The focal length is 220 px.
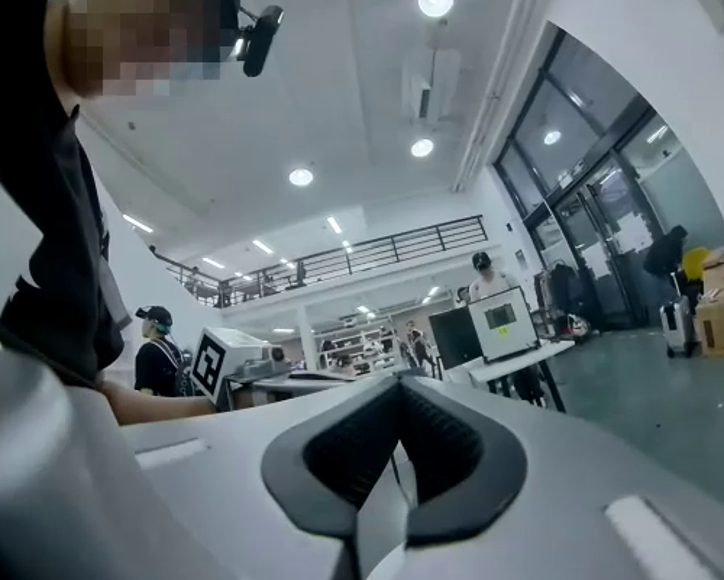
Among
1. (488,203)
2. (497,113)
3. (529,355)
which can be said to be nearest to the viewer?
(529,355)

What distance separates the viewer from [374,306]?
5752mm

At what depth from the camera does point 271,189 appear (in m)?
5.265

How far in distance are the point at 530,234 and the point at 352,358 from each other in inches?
203.38

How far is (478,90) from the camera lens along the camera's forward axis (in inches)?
120.53

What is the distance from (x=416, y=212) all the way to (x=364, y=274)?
7.884 feet

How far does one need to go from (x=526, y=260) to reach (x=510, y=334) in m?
3.710

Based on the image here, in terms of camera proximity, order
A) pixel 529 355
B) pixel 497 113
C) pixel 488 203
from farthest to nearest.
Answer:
pixel 488 203 > pixel 497 113 > pixel 529 355

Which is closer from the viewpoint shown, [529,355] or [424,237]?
[529,355]

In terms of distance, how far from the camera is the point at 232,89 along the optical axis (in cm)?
289.7

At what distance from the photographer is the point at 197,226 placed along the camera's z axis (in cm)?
569.7

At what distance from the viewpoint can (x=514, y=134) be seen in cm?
330.9

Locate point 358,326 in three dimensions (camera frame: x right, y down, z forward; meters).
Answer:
(-0.099, 0.938, 5.590)

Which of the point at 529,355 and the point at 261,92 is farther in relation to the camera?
the point at 261,92

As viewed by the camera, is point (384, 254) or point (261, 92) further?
point (384, 254)

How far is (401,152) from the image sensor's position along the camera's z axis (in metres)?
4.981

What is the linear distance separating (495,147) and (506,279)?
4.091 metres

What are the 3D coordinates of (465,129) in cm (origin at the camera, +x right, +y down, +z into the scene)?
(244.7, -396.1, 417.8)

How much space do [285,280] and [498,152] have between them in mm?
6559

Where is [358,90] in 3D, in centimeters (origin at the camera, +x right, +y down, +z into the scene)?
(-22.6, -390.8, 337.7)

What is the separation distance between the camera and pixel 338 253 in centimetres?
613.6

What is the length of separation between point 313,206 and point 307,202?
236mm

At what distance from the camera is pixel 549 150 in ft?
8.546
